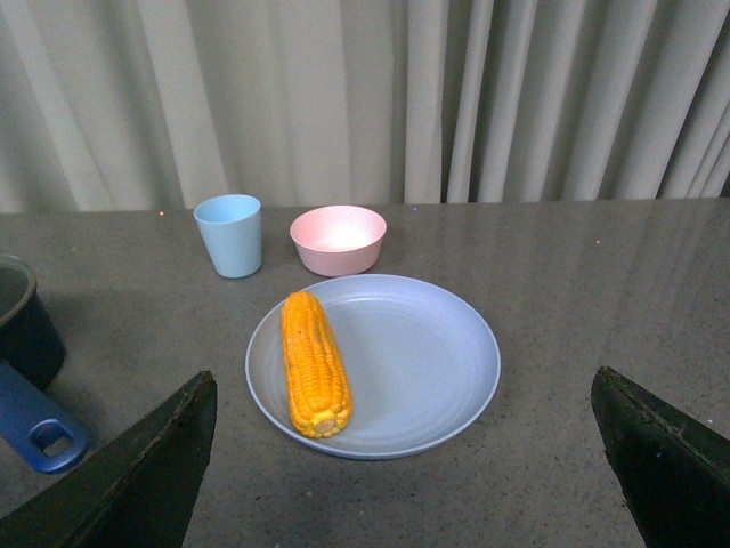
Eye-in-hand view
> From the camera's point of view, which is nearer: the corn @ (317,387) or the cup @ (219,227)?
corn
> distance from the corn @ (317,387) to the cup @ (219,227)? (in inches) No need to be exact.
9
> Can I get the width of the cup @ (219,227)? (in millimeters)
64
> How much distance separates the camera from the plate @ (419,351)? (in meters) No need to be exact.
0.43
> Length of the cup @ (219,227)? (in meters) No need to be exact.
0.10
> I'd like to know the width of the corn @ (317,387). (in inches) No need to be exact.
2
